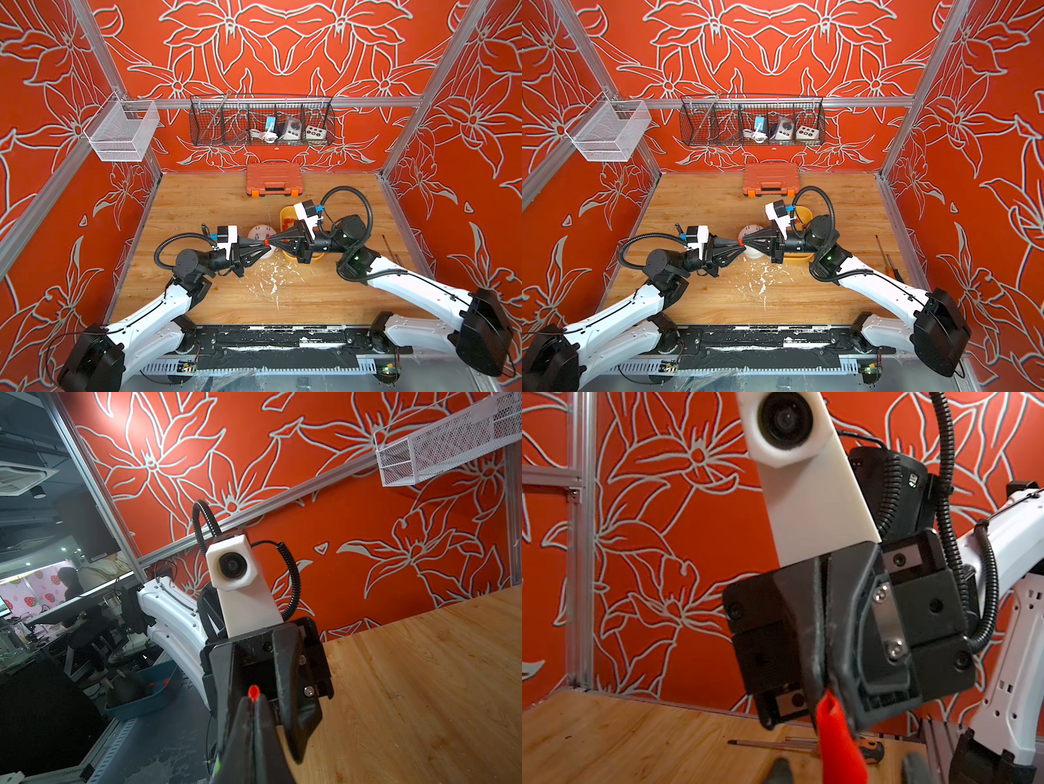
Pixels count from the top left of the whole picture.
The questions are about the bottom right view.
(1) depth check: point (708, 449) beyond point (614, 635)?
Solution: No.
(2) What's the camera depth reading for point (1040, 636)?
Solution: 392 mm.
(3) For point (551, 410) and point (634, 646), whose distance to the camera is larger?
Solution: That would be point (634, 646).
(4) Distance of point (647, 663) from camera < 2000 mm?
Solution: Yes.
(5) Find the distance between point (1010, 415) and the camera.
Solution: It's about 619 mm away.
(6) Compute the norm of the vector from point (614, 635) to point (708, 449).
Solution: approx 431 mm
